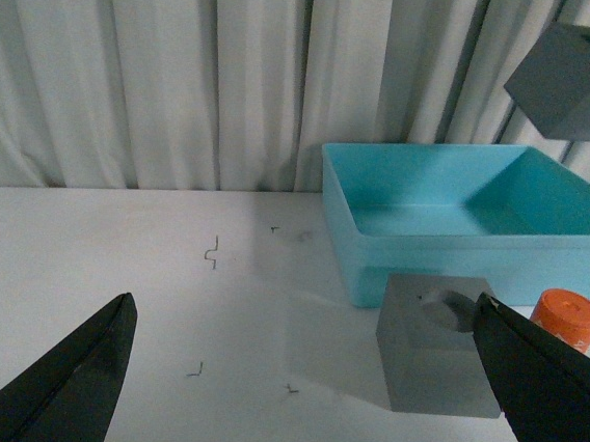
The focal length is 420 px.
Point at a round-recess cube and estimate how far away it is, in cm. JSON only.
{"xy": [436, 354], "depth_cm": 31.2}
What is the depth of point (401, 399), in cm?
34.6
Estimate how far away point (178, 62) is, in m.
0.560
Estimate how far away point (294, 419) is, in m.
0.348
